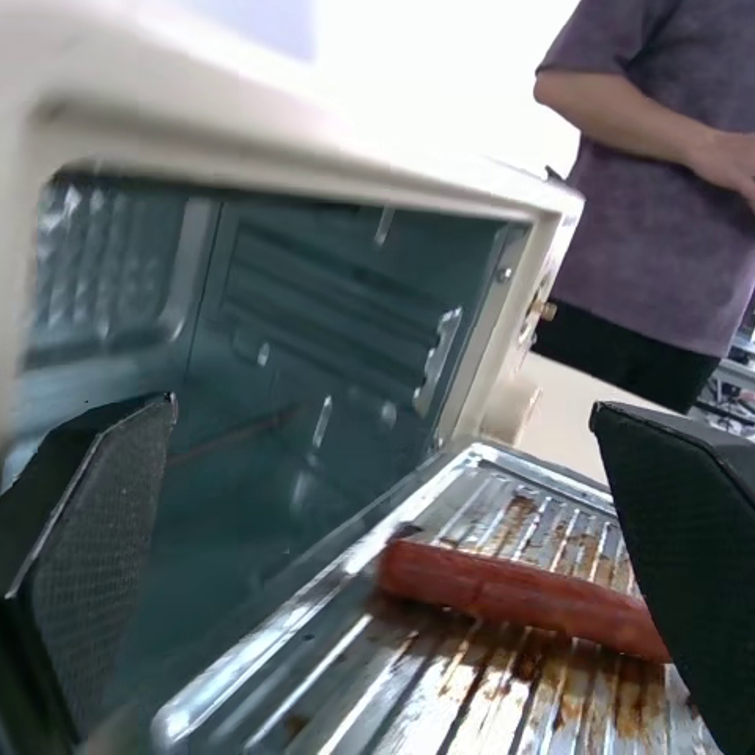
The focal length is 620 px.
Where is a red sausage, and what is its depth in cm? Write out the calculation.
Pixel: (499, 590)
Endpoints: (522, 623), (535, 568)
Span in pixels = √((535 - 522)² + (623 - 568)²) = 57 px
True span ≈ 2.0 cm
Distance = focal length · true span / span in pixels = 620 · 2.0 / 57 = 21.8 cm
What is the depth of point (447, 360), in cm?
34.7
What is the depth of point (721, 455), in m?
0.07
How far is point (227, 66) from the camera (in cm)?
10.0
